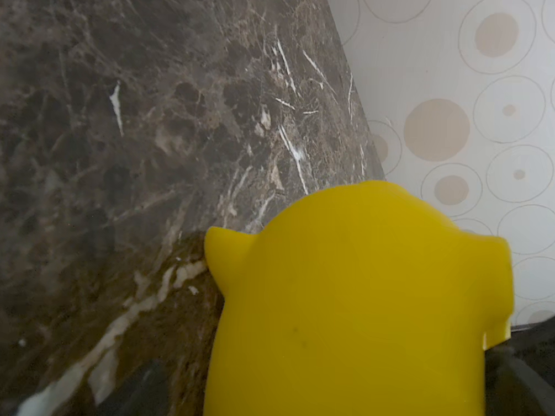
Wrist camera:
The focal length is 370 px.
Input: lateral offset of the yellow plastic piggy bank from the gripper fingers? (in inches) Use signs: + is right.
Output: 0.4
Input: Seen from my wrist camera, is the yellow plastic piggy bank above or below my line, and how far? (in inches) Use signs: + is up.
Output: 0.7
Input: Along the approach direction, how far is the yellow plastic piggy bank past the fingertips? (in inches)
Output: 0.4
